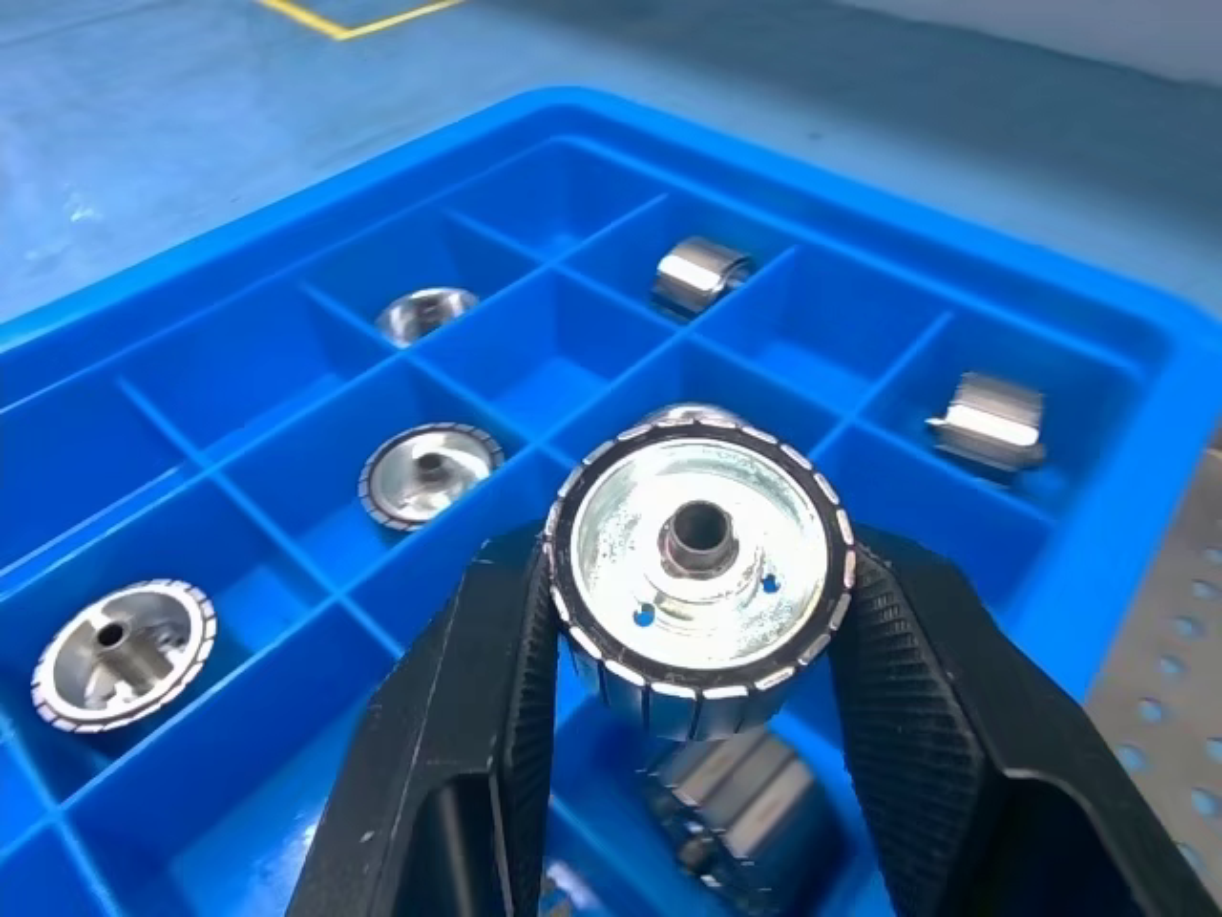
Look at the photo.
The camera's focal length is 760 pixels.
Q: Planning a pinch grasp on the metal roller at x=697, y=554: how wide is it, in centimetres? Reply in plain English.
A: The width of the metal roller at x=697, y=554 is 3.4 centimetres.
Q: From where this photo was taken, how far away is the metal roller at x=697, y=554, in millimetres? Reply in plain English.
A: The distance between the lens and the metal roller at x=697, y=554 is 83 millimetres.
